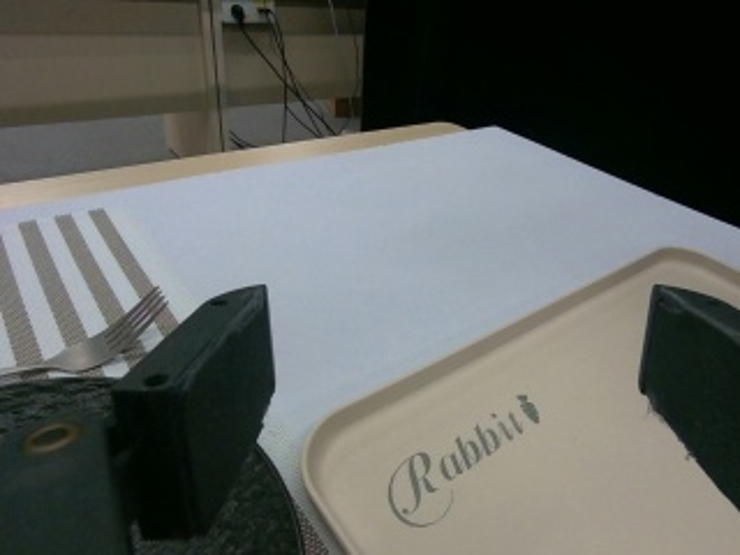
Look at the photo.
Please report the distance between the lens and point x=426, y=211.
46.4 centimeters.

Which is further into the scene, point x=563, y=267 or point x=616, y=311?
Point x=563, y=267.

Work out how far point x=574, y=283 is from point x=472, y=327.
10.9 centimeters.

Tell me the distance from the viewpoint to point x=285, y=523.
18.9 centimeters.

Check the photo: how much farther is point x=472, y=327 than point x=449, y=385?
4.9 centimeters.

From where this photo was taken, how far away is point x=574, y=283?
38.0 centimeters.

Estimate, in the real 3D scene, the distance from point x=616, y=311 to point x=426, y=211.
19.1 centimeters.

